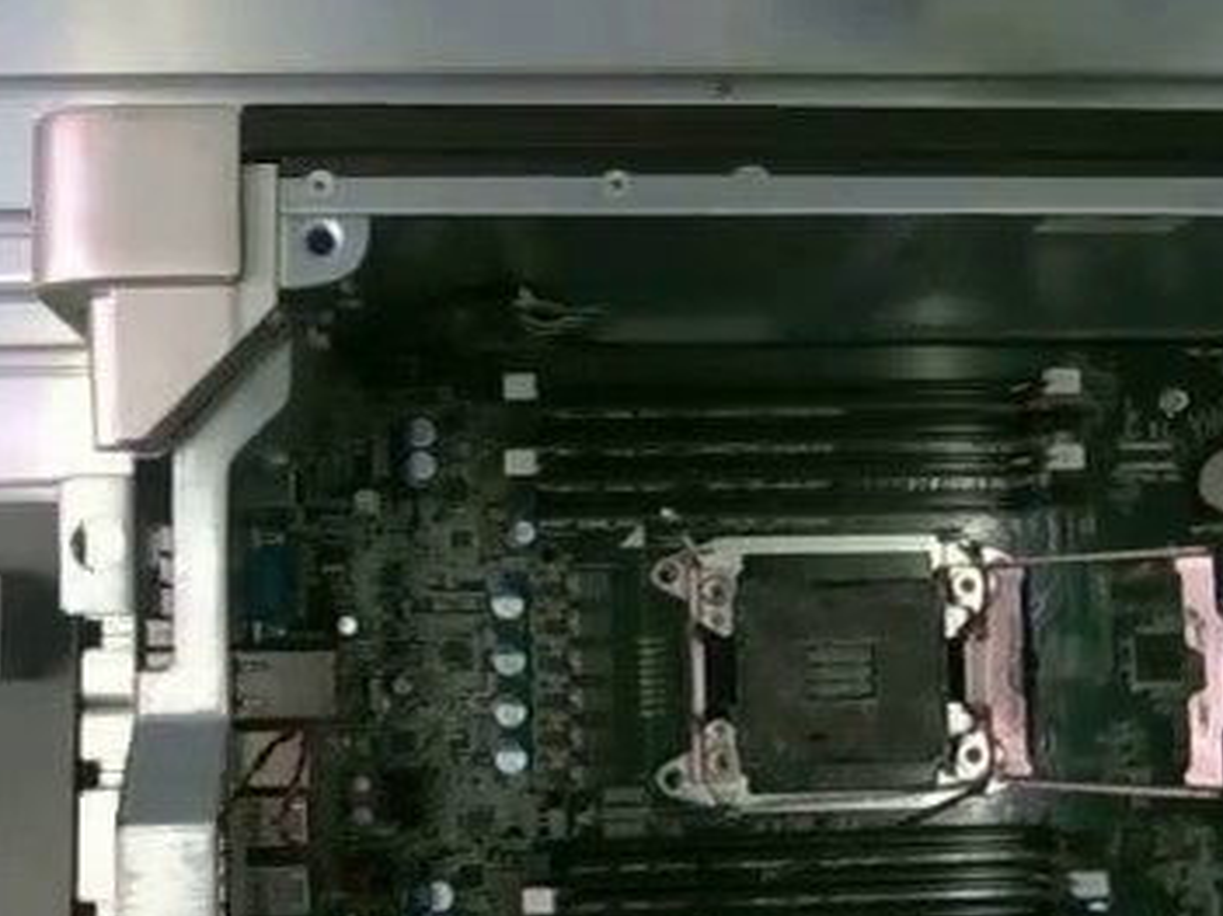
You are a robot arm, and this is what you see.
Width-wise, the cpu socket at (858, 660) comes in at 9.0cm.
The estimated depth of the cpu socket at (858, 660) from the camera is 38.1cm.
